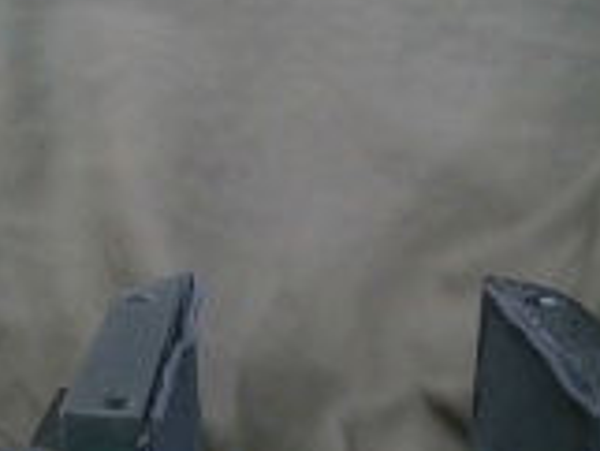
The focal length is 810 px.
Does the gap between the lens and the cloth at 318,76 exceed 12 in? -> No.
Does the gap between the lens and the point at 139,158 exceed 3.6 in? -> Yes.
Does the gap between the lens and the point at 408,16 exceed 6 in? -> Yes.
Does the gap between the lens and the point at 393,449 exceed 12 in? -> No.
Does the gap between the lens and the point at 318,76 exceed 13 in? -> No.
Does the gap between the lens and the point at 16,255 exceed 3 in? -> Yes.
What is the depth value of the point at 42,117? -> Roughly 6.4 in.
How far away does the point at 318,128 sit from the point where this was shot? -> Roughly 7.1 in.
